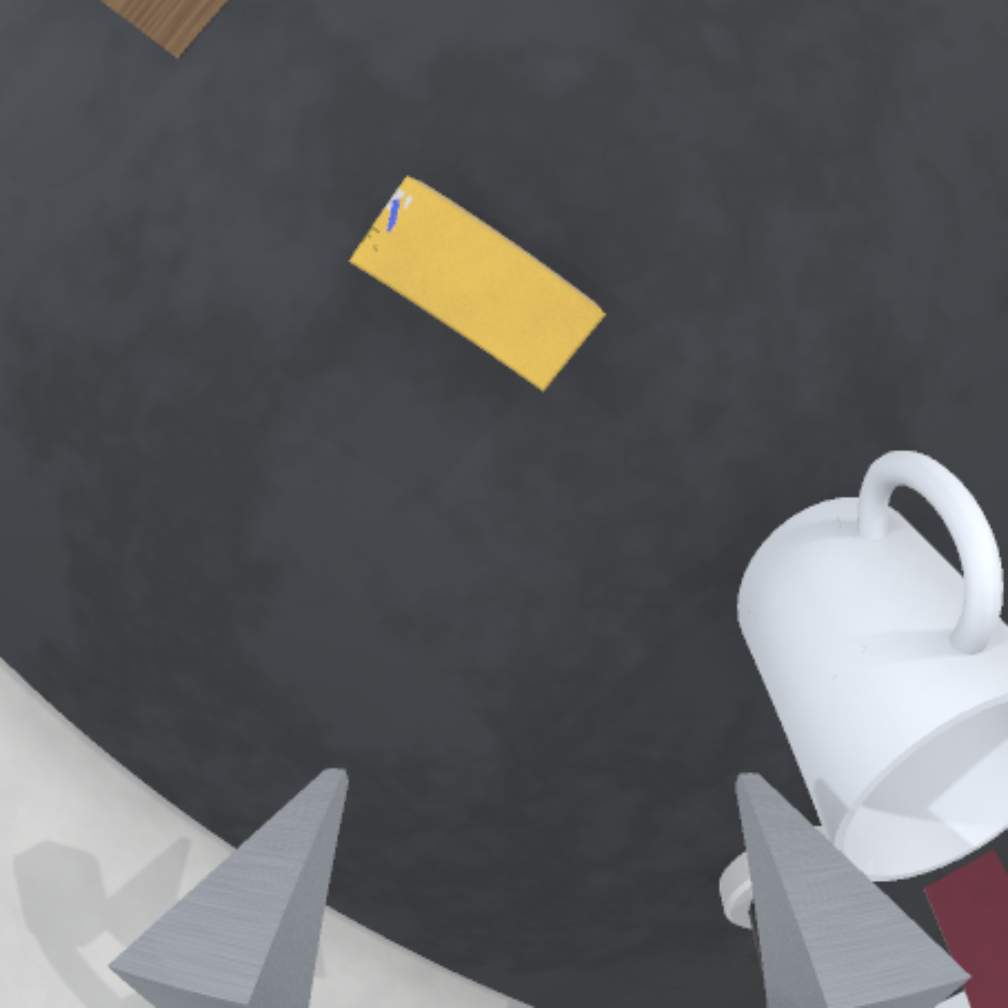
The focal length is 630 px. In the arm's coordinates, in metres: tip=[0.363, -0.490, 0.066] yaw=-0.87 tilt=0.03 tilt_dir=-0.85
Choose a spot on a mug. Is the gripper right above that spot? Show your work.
Mug: pixel (902, 673)
Spot straight below the gripper: (536, 556)
Gap right in the image ≈ 0.089 m
Gap up in the image ≈ 0.016 m (as if seen from straight overhead; perspective puts the point's pixel below the landing spot)
Image right, in the arm's axes = (cos(yaw), sin(yaw)) = (cos(-0.87), sin(-0.87)) = (0.645, -0.764)
Image up, in the arm's axes = (-sin(yaw), cos(yaw)) = (0.764, 0.645)
Move = gap right × image right + gap up × image up = 0.089 × (0.645, -0.764) + 0.016 × (0.764, 0.645) = (0.070, -0.058) m
Goal = tip + move = (0.363, -0.490) + (0.070, -0.058) = (0.433, -0.548) m
Distance to move = √(0.070² + (-0.058)²) = 0.091 m
Lined up (within 0.02 m)? 0.091 ≥ 0.02, so no
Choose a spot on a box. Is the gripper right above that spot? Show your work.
Box: pixel (478, 283)
Spot straight below the gripper: (536, 556)
Gap right in the image ≈ -0.015 m
Gap up in the image ≈ 0.094 m
Image right, in the arm's axes = (cos(yaw), sin(yaw)) = (cos(-0.87), sin(-0.87)) = (0.645, -0.764)
Image up, in the arm's axes = (-sin(yaw), cos(yaw)) = (0.764, 0.645)
Move = gap right × image right + gap up × image up = -0.015 × (0.645, -0.764) + 0.094 × (0.764, 0.645) = (0.062, 0.072) m
Goal = tip + move = (0.363, -0.490) + (0.062, 0.072) = (0.425, -0.418) m
Distance to move = √(0.062² + 0.072²) = 0.095 m
Lined up (within 0.02 m)? 0.095 ≥ 0.02, so no
